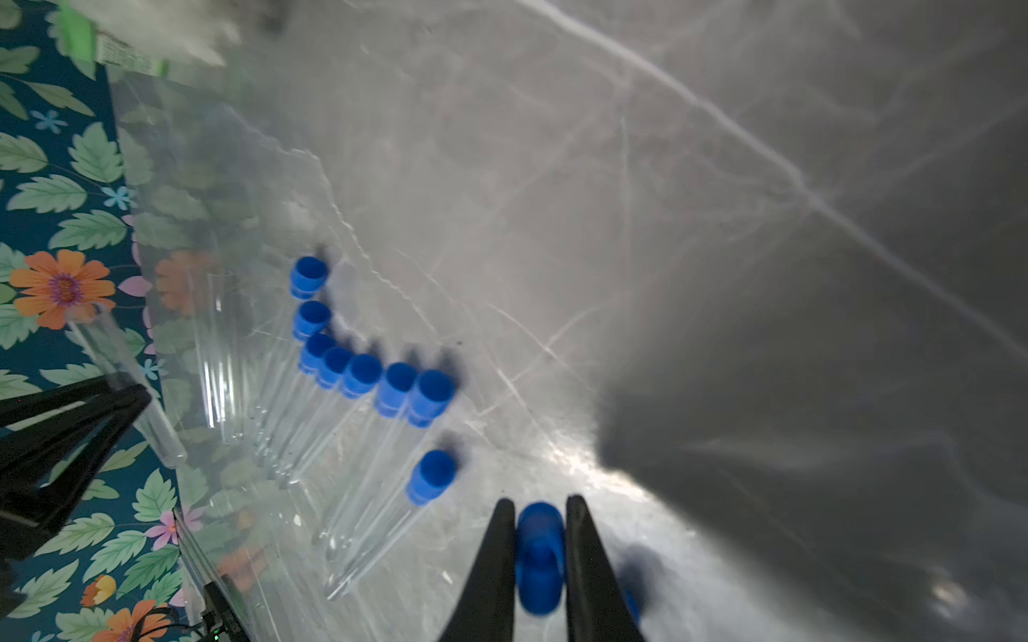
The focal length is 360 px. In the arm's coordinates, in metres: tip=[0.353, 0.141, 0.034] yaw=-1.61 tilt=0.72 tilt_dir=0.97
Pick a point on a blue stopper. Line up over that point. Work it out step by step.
Blue stopper: at (538, 549)
Spot straight below the gripper: (576, 478)
Offset right in the picture ≈ 0.008 m (measured in the arm's xy plane; from this camera angle, the point appears left of the landing spot)
Offset up in the picture ≈ 0.000 m
Picture right, in the arm's axes = (cos(yaw), sin(yaw)) = (cos(-1.61), sin(-1.61)) = (-0.039, -0.999)
Picture up, in the arm's axes = (-sin(yaw), cos(yaw)) = (0.999, -0.039)
Move = offset right * picture right + offset up * picture up = 0.008 * (-0.039, -0.999) + 0.000 * (0.999, -0.039) = (0.000, -0.008) m
Target = tip + move = (0.353, 0.141) + (0.000, -0.008) = (0.353, 0.133) m
Distance to move = sqrt(0.000^2 + (-0.008)^2) = 0.008 m
Lined up before moving (within 0.02 m)? 0.008 < 0.02, so yes
